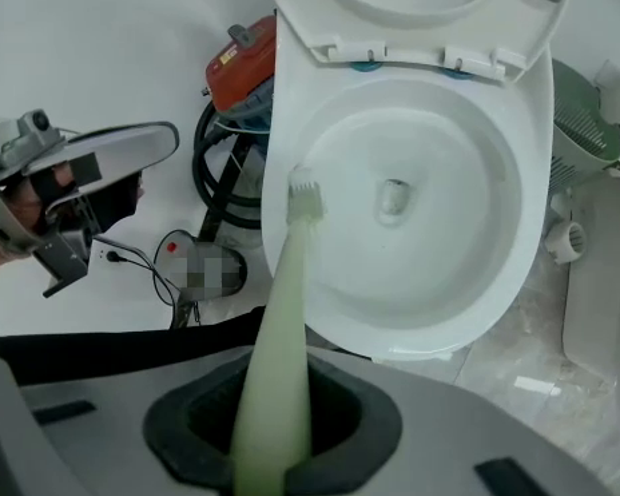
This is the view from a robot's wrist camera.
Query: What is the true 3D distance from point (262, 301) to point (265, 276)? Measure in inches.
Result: Somewhere around 3.8 inches.
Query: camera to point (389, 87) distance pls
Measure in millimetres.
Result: It's 271 millimetres away.
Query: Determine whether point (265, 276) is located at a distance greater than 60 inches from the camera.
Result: No.
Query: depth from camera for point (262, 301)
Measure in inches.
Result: 28.8 inches, roughly.
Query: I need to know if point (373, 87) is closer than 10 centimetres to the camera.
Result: No.
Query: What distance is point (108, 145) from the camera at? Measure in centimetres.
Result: The depth is 8.0 centimetres.
